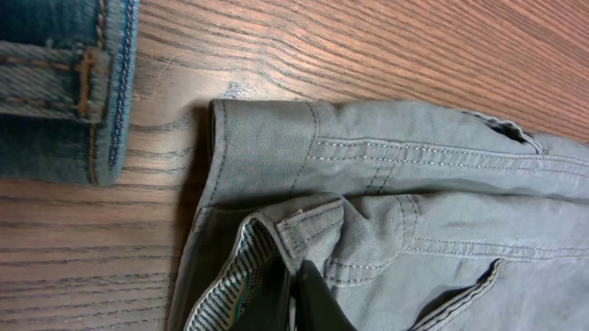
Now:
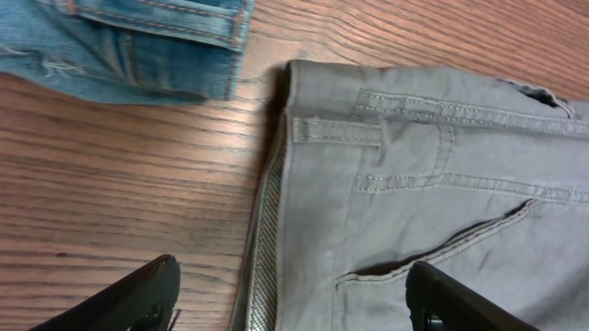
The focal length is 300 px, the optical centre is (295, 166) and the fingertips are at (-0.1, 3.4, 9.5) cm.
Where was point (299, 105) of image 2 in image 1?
[229, 164]
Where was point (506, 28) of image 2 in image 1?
[467, 52]
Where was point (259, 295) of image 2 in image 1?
out of view
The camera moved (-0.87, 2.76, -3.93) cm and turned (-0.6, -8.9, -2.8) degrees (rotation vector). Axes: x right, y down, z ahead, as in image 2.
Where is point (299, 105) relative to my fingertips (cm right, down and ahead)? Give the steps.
Same point in image 1: (229, 164)
Lens distortion: small
With the camera's turn undone = (229, 164) rotated by (0.6, 8.9, 2.8) degrees = (277, 159)
Parallax in y = 159 - 105 = 54 px
Pixels from centre = 159 - 166 = -7 px
Depth = (focal length * move down - pixels from centre * move ahead) / parallax = (300 * 2.76 - (-7) * (-3.93)) / 54 = (828 - 27.51) / 54 = 800.49 / 54 = 14.8 cm
Right of the camera = (x - centre x) * depth / focal length = (299 - 295) * 14.8 / 300 = 0.2 cm
Down from the camera = (y - centre y) * depth / focal length = (105 - 166) * 14.8 / 300 = -3.0 cm
From the fingertips = (right, down, depth) - fingertips = (0.2, -3.0, 14.8) - (-0.1, 3.4, 9.5) = (0.3, -6.4, 5.3) cm
Between the fingers? no
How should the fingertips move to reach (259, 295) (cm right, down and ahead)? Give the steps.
Same point in image 1: out of view, so can't triangulate
Estimated depth ≈ 16.2 cm
Right of the camera = (x - centre x) * depth / focal length = (259 - 295) * 16.2 / 300 = -1.9 cm
Down from the camera = (y - centre y) * depth / focal length = (295 - 166) * 16.2 / 300 = 7.0 cm
From the fingertips = (right, down, depth) - fingertips = (-1.9, 7.0, 16.2) - (-0.1, 3.4, 9.5) = (-1.8, 3.6, 6.7) cm
Between the fingers? no
